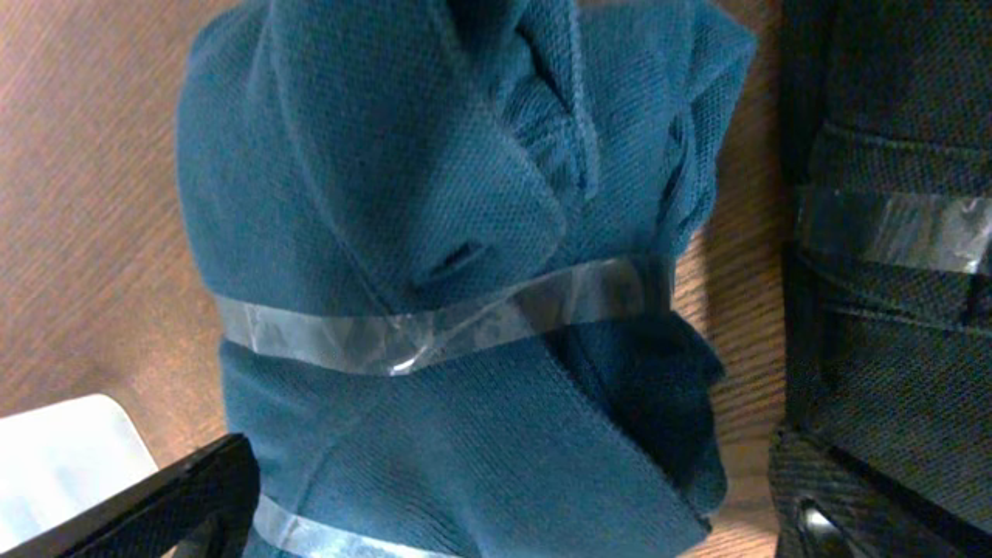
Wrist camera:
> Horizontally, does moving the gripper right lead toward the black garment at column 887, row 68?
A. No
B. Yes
B
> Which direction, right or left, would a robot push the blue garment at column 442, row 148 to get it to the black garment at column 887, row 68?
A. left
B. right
B
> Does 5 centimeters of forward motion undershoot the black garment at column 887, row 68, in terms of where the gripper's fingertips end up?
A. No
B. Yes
A
